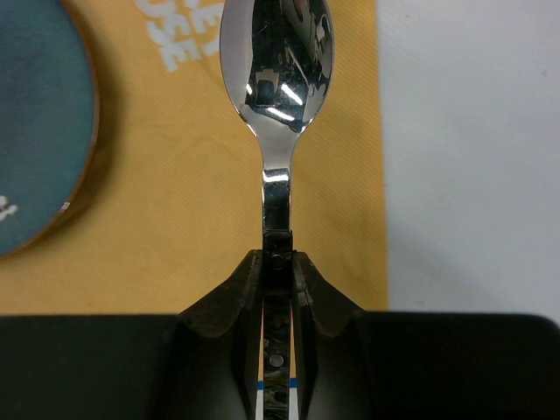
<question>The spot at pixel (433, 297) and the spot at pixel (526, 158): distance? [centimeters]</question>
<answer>about 11.5 cm</answer>
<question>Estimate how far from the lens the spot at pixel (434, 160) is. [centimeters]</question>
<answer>about 23.7 cm</answer>
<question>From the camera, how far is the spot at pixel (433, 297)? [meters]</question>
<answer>about 0.240 m</answer>
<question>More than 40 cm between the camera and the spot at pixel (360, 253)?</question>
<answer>no</answer>
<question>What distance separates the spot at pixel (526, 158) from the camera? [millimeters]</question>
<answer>about 234 mm</answer>
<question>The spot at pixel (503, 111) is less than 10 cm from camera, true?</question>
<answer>no</answer>
